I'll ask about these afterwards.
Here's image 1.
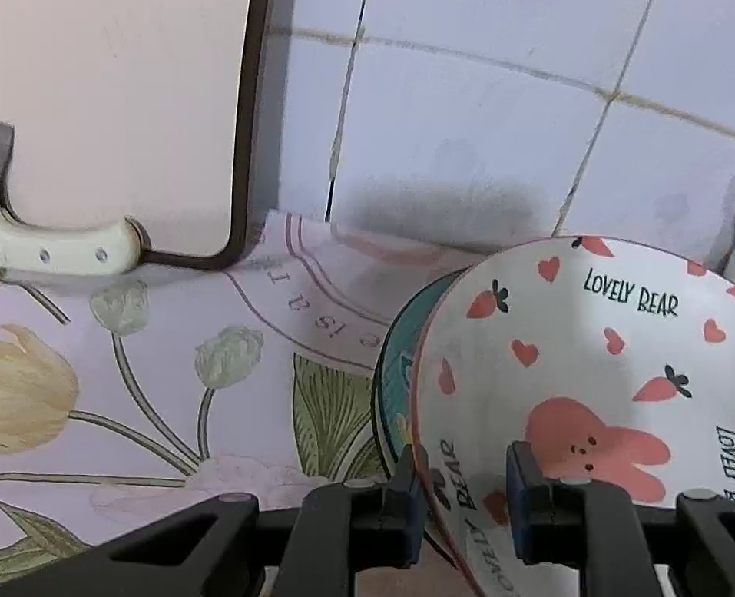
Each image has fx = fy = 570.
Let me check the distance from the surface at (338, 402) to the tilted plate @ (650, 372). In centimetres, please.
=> 14.4
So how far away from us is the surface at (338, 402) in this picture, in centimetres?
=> 27.3
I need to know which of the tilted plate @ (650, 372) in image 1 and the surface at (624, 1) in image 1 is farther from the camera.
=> surface at (624, 1) in image 1
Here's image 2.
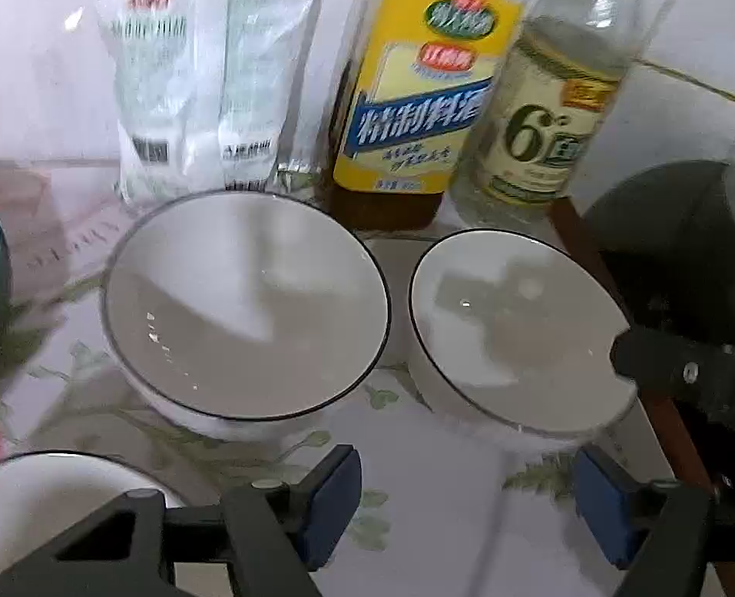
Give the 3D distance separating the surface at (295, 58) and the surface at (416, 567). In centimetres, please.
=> 26.7
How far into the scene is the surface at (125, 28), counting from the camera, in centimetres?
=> 25.3
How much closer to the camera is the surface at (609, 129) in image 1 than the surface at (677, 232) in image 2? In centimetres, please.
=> 6.1
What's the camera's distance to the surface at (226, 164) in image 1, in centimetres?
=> 29.2
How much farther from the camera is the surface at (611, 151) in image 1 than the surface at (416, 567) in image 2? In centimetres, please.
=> 9.4
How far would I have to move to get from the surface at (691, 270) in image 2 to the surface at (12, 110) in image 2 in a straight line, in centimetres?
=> 45.5
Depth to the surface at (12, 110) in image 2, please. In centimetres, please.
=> 30.4
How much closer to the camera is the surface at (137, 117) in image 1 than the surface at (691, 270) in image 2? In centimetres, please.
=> 5.7
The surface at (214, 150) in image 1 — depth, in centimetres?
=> 28.8
